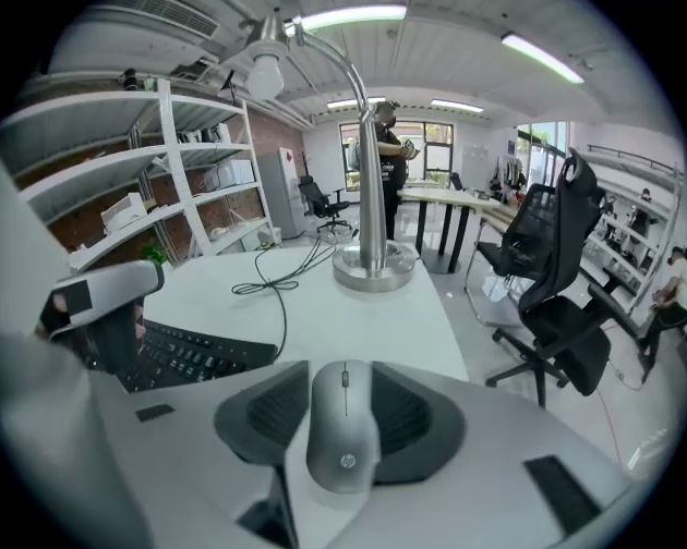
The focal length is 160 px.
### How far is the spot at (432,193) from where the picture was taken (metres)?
about 1.34 metres

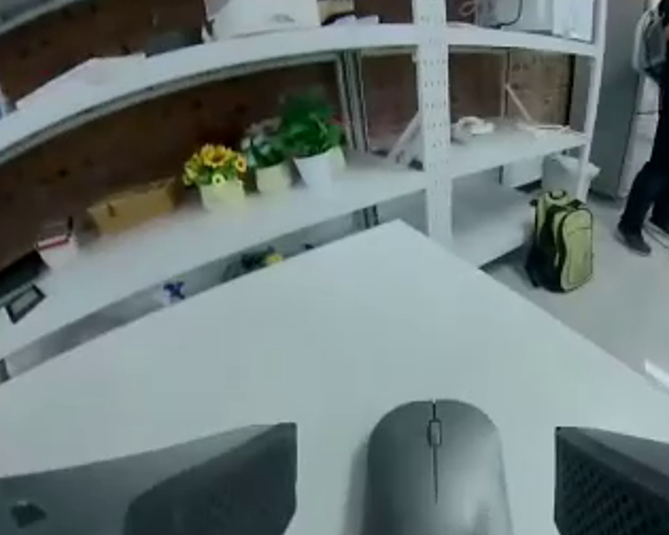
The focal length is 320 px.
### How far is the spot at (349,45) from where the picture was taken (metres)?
about 0.69 metres

